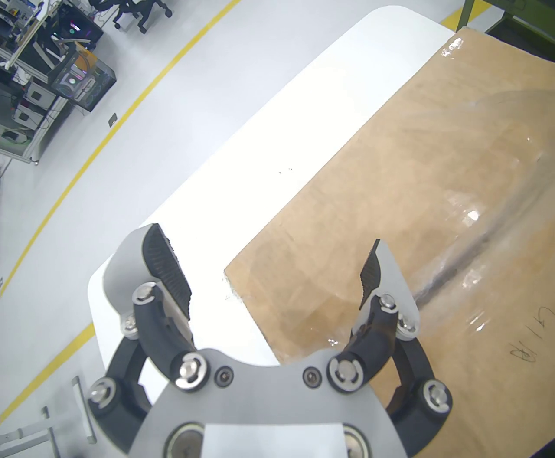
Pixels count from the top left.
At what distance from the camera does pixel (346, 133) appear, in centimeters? Maybe 34.6 centimeters.
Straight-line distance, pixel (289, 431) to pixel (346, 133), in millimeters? 387 millimeters or so.
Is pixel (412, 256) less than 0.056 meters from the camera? no
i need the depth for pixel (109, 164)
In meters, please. Looks like 1.696 meters.
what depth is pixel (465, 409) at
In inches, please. About 4.4 inches from the camera.
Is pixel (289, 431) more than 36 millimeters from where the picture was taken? yes
